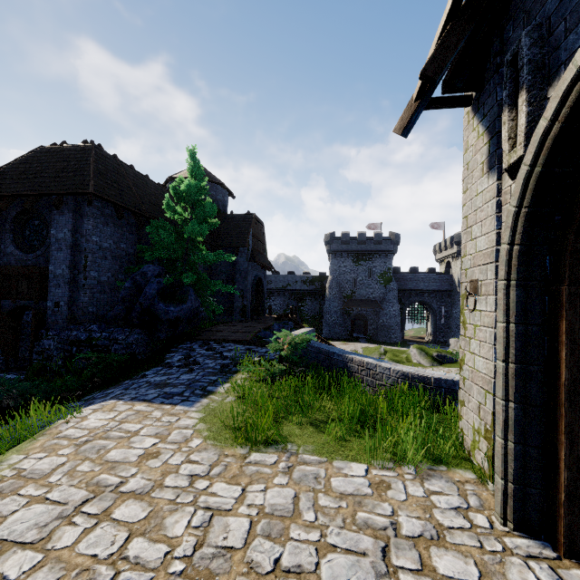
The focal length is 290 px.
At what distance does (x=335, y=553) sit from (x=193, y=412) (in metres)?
3.35

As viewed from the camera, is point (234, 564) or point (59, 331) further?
point (59, 331)

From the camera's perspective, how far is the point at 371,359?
22.5 feet

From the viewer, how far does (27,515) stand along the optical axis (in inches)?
104

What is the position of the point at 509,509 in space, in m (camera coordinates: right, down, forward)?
(1.98, 1.98, 2.61)

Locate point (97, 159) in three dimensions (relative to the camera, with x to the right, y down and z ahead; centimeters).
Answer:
(-886, -598, 1334)

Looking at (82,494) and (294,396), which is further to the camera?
(294,396)

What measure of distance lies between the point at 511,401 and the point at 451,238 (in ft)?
166

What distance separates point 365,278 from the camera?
46.7 meters

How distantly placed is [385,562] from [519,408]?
5.66ft

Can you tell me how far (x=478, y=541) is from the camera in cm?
247

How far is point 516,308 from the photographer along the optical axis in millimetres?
2633

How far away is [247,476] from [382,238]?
4636 centimetres

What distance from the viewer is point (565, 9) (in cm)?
239

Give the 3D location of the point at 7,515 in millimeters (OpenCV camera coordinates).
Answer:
(-2553, 2037, 2623)

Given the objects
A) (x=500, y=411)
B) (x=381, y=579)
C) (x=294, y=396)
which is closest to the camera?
(x=381, y=579)

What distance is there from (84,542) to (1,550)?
598 mm

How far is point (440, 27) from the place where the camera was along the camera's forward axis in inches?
115

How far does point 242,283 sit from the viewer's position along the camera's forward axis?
2309 cm

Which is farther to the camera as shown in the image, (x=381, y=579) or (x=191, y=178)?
(x=191, y=178)

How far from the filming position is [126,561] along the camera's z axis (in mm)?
2191

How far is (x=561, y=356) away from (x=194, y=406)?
5.16m

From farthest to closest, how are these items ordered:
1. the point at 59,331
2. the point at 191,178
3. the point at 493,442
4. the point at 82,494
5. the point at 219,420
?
the point at 191,178 → the point at 59,331 → the point at 219,420 → the point at 493,442 → the point at 82,494
